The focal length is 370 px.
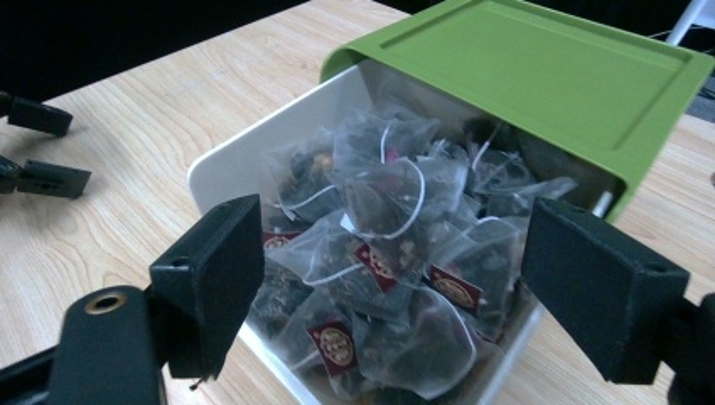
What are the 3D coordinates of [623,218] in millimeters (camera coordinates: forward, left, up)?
(276, -203, -11)

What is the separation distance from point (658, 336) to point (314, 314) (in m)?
0.11

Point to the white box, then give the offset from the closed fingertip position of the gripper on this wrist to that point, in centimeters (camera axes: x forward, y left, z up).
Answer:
(220,161), offset (4.8, 6.9, 2.7)

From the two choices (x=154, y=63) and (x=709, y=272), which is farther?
(x=154, y=63)

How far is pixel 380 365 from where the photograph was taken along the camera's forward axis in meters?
0.14

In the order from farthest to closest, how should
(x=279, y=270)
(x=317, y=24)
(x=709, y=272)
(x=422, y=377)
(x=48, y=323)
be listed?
1. (x=317, y=24)
2. (x=709, y=272)
3. (x=48, y=323)
4. (x=279, y=270)
5. (x=422, y=377)

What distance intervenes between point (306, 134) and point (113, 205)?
190 millimetres

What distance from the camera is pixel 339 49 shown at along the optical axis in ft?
0.60

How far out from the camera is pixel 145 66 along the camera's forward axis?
1.382 ft

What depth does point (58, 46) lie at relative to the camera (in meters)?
0.64

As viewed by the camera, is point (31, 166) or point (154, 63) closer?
point (31, 166)

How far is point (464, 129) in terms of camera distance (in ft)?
0.61

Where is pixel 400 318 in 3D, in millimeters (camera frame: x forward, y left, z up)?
(136, -17, -43)

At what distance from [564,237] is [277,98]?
34.5 centimetres

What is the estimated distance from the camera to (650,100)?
0.16 m

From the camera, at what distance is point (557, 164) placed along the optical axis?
0.15 metres

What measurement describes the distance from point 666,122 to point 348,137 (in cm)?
13.5

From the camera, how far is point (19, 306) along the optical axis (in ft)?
0.75
